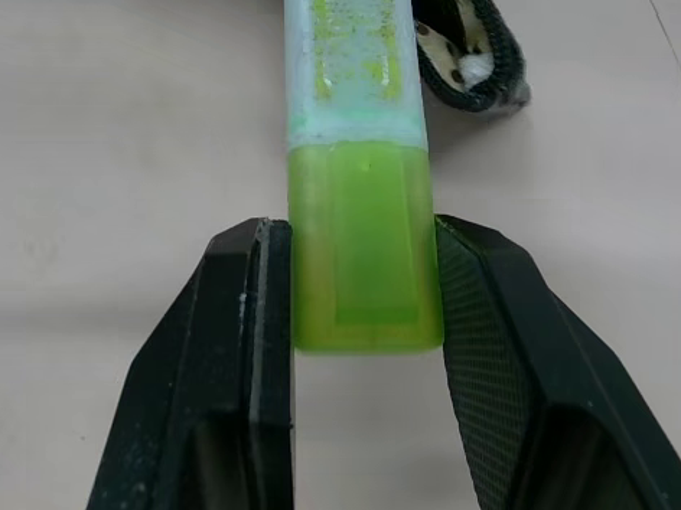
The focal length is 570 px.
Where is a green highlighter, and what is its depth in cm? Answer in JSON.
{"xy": [365, 258], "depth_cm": 8.7}
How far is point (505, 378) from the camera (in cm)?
6.5
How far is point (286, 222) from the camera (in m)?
0.090
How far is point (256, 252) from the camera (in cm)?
7.9
